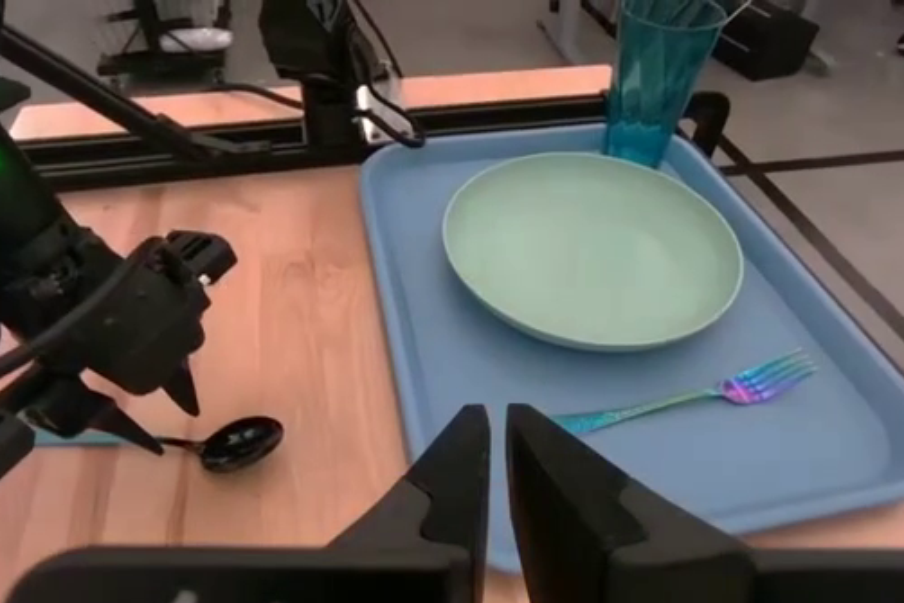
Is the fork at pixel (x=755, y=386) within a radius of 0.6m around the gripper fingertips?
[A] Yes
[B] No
[A] Yes
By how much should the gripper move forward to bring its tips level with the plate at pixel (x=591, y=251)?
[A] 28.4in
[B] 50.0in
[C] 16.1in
[C] 16.1in
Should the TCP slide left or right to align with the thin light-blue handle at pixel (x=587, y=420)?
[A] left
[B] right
[B] right
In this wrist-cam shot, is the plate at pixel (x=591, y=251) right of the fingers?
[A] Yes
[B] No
[A] Yes
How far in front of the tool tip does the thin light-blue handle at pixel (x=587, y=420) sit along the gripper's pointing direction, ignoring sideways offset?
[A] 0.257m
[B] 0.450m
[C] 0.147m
[A] 0.257m
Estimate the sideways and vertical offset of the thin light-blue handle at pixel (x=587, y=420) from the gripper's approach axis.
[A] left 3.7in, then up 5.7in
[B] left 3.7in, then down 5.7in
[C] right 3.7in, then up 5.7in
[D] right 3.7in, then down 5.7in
[D] right 3.7in, then down 5.7in
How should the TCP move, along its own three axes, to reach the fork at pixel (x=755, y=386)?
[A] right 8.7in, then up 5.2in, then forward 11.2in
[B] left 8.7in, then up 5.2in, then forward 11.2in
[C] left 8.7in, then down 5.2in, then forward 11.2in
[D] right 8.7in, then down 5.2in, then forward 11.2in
[D] right 8.7in, then down 5.2in, then forward 11.2in
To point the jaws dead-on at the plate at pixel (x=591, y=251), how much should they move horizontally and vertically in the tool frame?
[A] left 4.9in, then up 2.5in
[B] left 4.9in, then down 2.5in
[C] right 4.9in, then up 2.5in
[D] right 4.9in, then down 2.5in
[D] right 4.9in, then down 2.5in
